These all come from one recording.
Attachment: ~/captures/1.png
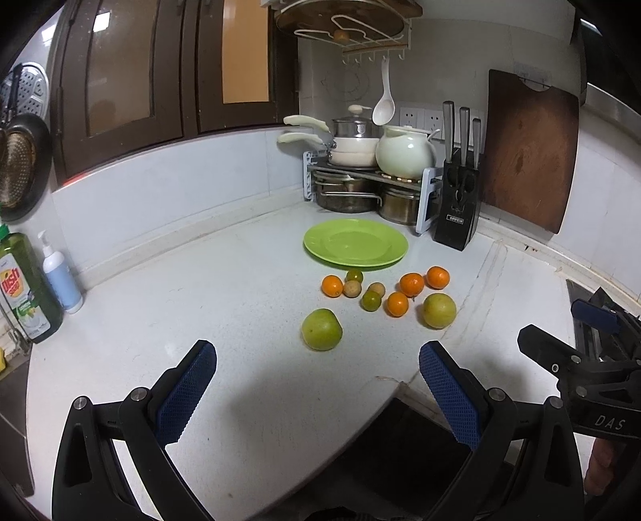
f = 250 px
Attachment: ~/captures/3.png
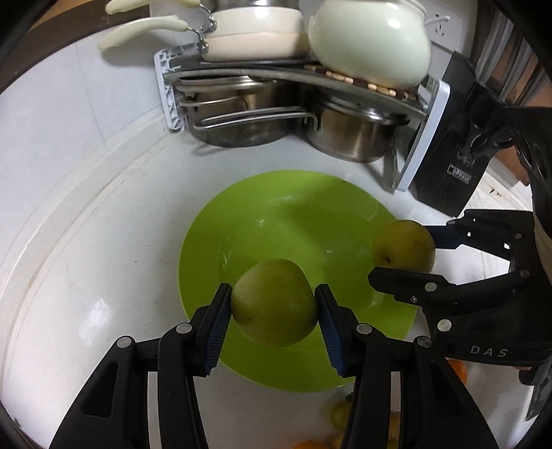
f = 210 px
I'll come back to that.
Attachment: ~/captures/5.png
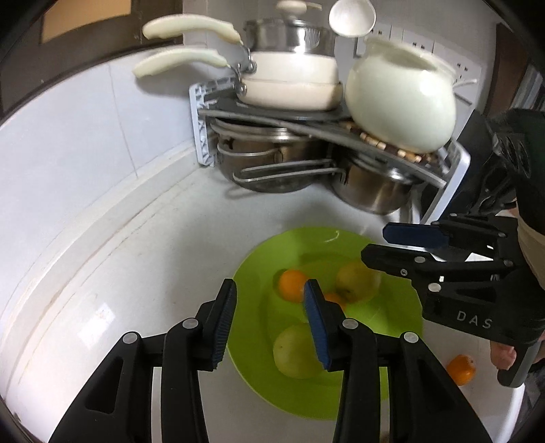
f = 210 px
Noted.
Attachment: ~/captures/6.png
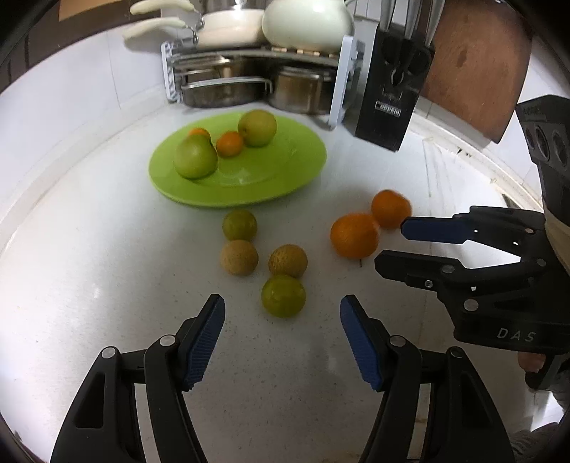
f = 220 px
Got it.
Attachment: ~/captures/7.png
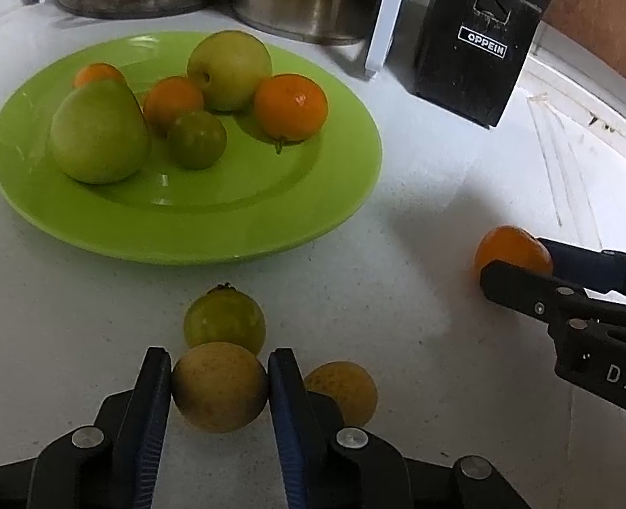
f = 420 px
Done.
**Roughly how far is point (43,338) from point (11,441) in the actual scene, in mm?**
43 millimetres

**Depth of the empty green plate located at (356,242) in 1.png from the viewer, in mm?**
530 millimetres

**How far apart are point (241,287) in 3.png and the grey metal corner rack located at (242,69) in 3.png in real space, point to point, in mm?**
247 millimetres

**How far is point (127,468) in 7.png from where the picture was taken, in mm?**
65 millimetres

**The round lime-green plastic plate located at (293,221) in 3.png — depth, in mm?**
216 millimetres

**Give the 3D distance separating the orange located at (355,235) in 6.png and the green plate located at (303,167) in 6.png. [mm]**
112 millimetres

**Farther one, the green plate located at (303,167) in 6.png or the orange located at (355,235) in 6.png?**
the green plate

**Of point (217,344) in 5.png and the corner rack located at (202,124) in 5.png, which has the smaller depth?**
point (217,344) in 5.png

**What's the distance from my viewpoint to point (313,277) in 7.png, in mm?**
185 millimetres

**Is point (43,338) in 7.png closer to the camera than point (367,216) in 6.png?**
yes

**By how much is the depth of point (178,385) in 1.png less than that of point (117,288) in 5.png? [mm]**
139 millimetres

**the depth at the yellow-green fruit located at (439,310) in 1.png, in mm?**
300 millimetres

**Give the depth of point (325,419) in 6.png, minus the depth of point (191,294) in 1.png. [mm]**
-285 millimetres

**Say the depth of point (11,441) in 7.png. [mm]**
105 millimetres

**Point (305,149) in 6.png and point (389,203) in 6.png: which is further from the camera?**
point (305,149) in 6.png

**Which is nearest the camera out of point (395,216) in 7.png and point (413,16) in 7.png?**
point (395,216) in 7.png

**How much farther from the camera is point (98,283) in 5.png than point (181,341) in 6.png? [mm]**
135 millimetres

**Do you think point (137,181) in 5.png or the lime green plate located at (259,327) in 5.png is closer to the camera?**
the lime green plate located at (259,327) in 5.png

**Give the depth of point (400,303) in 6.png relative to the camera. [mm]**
160 millimetres

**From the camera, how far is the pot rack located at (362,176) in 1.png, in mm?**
599 millimetres

